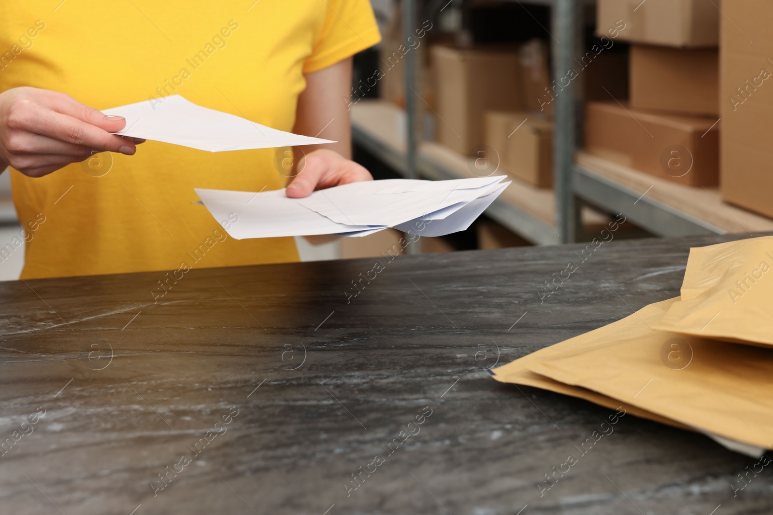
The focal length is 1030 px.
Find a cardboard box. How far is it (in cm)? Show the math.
Position in the image: (655, 142)
Edges: (585, 122), (718, 159)
Size in the image = sqrt((718 - 585)^2 + (159 - 122)^2) = 138 px
Physical size: about 27.0 cm
Depth = focal length * physical size / size in the image = 1030 * 27.0 / 138 = 201.5 cm
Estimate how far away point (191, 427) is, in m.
0.855
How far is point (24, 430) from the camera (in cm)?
86.1
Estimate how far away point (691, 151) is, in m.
1.875
